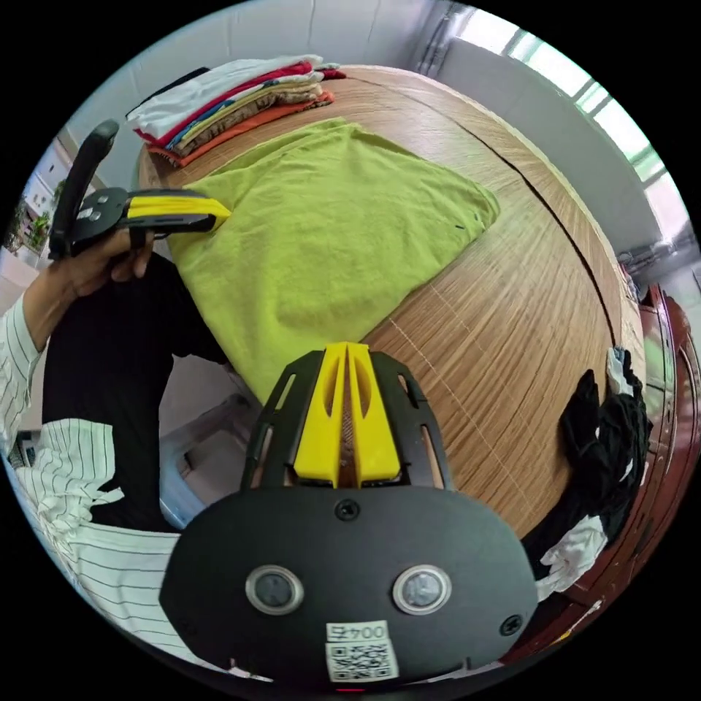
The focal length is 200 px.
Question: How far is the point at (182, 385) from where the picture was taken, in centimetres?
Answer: 68.9 cm, roughly.

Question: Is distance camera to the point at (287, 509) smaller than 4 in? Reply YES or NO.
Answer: YES

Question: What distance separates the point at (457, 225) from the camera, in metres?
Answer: 0.199 m, roughly.

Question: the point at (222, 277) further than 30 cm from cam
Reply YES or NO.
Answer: NO

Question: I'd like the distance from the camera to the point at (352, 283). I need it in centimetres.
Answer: The depth is 17.7 cm.

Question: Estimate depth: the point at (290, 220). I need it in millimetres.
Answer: Approximately 175 mm.

